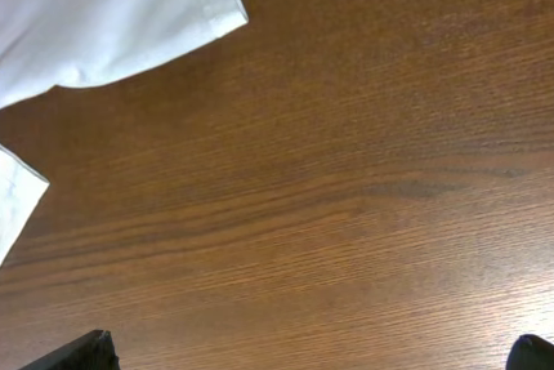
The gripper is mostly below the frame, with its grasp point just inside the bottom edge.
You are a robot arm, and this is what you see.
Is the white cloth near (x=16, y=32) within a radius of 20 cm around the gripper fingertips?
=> no
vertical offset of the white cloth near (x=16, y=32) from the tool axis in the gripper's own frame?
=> 5.9 cm up
